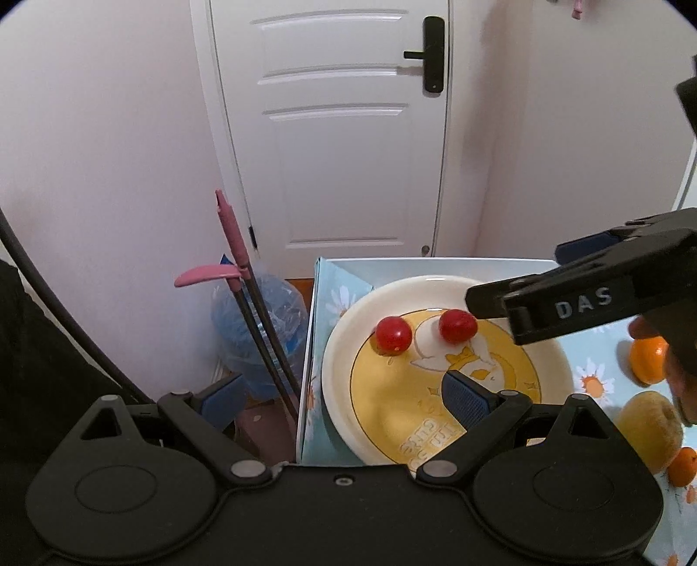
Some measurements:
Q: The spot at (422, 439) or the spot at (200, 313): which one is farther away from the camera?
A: spot at (200, 313)
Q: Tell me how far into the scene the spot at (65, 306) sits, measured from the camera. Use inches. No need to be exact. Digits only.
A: 16
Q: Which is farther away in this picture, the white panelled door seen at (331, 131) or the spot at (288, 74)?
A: white panelled door seen at (331, 131)
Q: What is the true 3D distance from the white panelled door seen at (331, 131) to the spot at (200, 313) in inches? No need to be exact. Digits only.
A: 30
